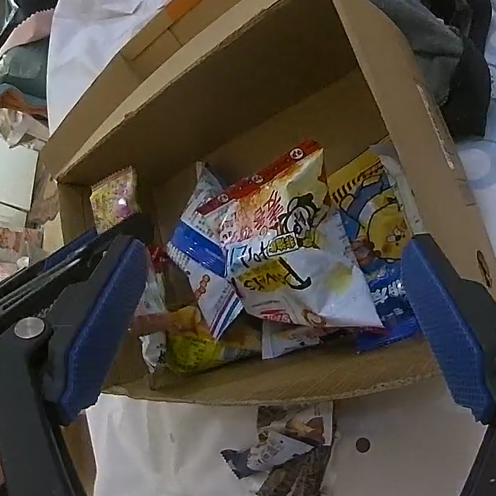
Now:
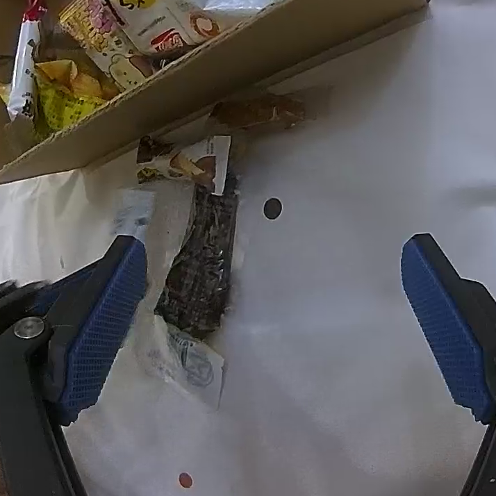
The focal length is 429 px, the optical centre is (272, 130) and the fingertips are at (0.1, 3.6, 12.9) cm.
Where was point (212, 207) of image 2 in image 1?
[317, 448]
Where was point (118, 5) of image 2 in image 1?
[241, 286]
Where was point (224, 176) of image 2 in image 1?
[330, 432]
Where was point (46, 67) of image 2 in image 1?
[175, 318]
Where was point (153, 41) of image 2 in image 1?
[264, 312]
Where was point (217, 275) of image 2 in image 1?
[312, 485]
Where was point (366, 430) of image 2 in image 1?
out of view
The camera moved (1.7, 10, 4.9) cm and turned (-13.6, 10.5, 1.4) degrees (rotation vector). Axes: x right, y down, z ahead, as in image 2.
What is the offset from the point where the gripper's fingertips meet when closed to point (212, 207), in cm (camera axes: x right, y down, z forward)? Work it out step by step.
In image 1: (317, 448)
Lens distortion: too large to triangulate
Depth by eye ≈ 21.7 cm
Right of the camera = (x − centre x) × depth / focal length = (212 − 272) × 21.7 / 429 = -3.0 cm
Down from the camera = (y − centre y) × depth / focal length = (207 − 130) × 21.7 / 429 = 3.9 cm
From the fingertips = (right, down, depth) − fingertips = (-3.0, 3.9, 21.7) − (0.1, 3.6, 12.9) = (-3.1, 0.3, 8.8) cm
Would closing now pinch that exact spot? no
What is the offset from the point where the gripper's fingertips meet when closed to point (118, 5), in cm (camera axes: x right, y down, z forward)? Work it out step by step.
In image 1: (241, 286)
Lens distortion: too large to triangulate
Depth by eye ≈ 19.0 cm
Right of the camera ≈ -7.4 cm
Down from the camera ≈ -6.0 cm
From the fingertips = (right, down, depth) − fingertips = (-7.4, -6.0, 19.0) − (0.1, 3.6, 12.9) = (-7.5, -9.6, 6.1) cm
Would closing now pinch that exact spot? no
